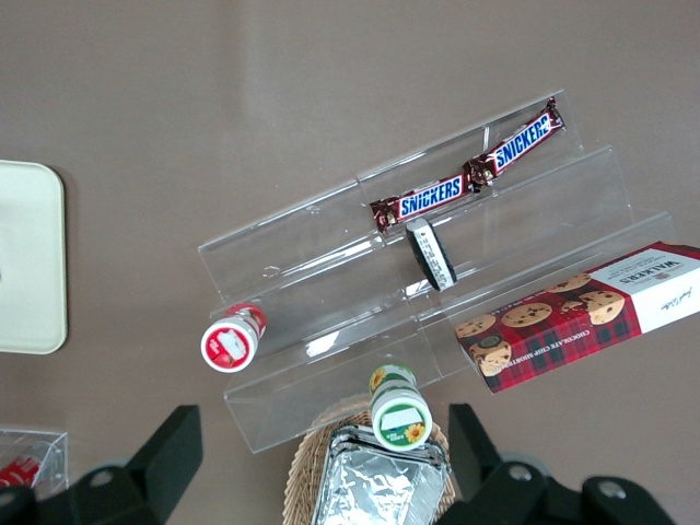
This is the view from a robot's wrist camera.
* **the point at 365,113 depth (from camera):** 21.9 in
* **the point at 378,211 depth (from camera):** 19.9 in
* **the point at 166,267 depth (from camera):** 22.7 in
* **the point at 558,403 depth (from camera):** 24.2 in
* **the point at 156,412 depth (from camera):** 24.0 in
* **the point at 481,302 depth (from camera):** 22.5 in
